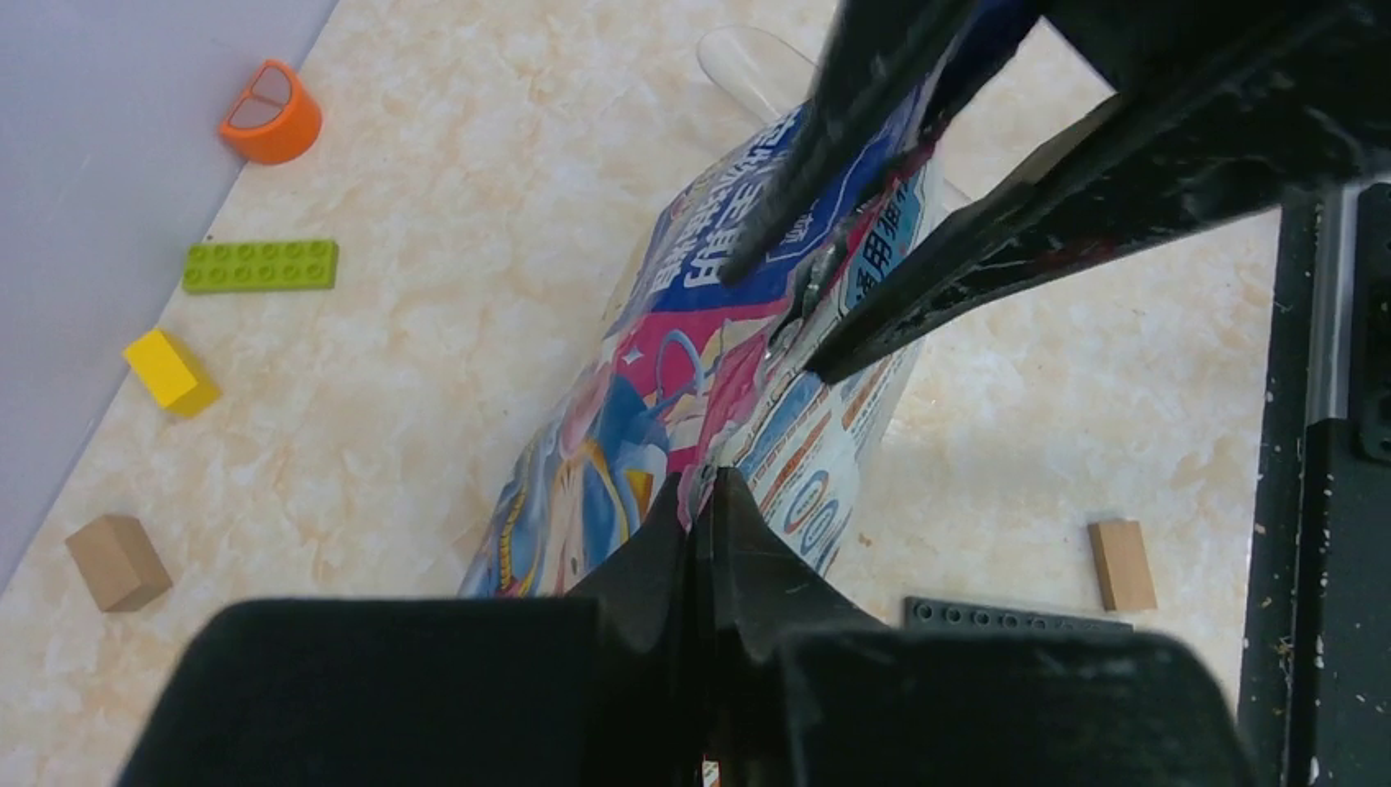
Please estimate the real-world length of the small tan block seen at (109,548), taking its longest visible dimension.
55 mm
